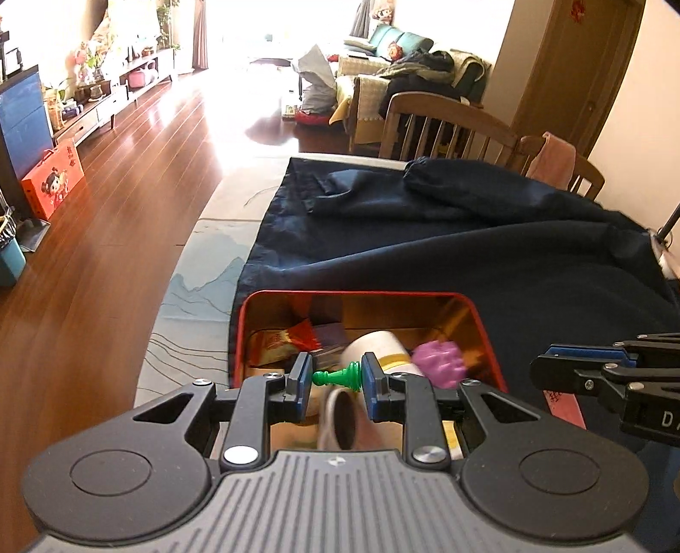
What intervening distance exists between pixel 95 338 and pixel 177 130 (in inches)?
74.87

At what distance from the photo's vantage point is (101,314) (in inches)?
40.52

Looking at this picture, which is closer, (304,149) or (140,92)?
(304,149)

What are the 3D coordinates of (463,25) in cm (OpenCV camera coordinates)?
(96.2, -195.8, 179.5)

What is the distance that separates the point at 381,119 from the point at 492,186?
5.015ft

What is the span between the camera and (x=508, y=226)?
356 mm

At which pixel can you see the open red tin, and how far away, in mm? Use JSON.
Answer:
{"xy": [454, 321], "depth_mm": 265}

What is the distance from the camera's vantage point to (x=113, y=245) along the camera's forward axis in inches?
50.40

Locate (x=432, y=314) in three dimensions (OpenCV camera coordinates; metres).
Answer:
(0.080, 0.032, 0.271)

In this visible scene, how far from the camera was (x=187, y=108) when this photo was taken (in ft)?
8.266

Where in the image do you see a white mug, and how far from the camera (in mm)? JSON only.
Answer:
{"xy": [340, 420], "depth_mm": 177}

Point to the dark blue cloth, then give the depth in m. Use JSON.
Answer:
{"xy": [468, 255], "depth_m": 0.338}

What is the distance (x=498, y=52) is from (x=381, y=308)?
6.984 feet

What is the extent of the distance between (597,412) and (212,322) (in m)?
0.423

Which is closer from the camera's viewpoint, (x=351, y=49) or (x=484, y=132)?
(x=484, y=132)

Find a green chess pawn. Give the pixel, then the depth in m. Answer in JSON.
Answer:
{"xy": [336, 378], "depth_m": 0.144}

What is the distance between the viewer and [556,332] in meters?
0.324

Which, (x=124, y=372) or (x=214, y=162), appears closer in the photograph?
(x=124, y=372)

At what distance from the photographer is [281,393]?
0.337 feet

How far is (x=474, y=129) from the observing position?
909mm

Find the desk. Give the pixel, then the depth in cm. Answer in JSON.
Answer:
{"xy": [201, 307], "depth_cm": 27.9}

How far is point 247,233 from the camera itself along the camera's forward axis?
1.165 ft

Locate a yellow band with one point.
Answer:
(400,360)
